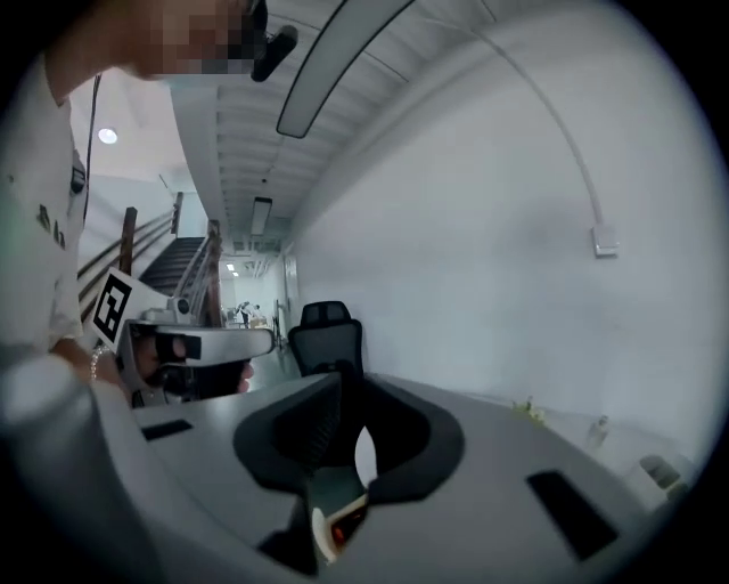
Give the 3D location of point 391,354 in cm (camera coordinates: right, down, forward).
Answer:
(19.2, 42.0, 108.2)

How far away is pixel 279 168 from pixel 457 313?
205.8cm

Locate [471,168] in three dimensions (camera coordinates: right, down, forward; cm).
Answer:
(46.7, -52.1, 57.6)

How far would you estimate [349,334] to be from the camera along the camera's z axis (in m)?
1.185

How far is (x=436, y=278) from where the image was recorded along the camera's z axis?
79.0 centimetres

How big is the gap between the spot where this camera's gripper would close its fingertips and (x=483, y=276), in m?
0.711

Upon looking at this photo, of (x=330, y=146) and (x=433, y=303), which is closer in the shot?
(x=433, y=303)

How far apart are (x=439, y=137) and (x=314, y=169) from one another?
1449 mm

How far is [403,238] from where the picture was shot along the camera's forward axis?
937 mm

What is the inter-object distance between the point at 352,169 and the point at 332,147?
395 millimetres

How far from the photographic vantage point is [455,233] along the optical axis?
690 millimetres

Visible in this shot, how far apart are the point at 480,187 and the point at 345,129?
126.7cm

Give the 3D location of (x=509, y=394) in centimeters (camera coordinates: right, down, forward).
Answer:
(58.9, 41.5, 50.0)

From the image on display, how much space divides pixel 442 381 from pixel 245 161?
2387 mm

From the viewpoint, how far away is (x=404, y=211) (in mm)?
911

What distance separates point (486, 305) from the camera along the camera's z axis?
602 millimetres

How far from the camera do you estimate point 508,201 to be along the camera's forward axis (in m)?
0.485

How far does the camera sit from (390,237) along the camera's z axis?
1021 millimetres

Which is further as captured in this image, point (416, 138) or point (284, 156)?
point (284, 156)

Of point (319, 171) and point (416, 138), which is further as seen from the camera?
point (319, 171)

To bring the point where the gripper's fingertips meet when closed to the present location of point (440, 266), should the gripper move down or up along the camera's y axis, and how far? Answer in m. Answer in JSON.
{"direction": "up", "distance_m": 0.165}

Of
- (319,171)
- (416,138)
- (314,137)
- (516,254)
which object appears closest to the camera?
(516,254)

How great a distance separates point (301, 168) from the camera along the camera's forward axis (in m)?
1.572

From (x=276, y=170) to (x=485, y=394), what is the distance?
2450mm

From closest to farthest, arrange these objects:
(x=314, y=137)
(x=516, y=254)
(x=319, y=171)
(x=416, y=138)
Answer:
(x=516, y=254) → (x=416, y=138) → (x=314, y=137) → (x=319, y=171)

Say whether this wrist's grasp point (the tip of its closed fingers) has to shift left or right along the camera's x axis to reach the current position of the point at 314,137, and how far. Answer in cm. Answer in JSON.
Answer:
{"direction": "left", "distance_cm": 40.2}

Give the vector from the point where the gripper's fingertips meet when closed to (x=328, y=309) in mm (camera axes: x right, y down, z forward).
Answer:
(-227, 85, 1087)
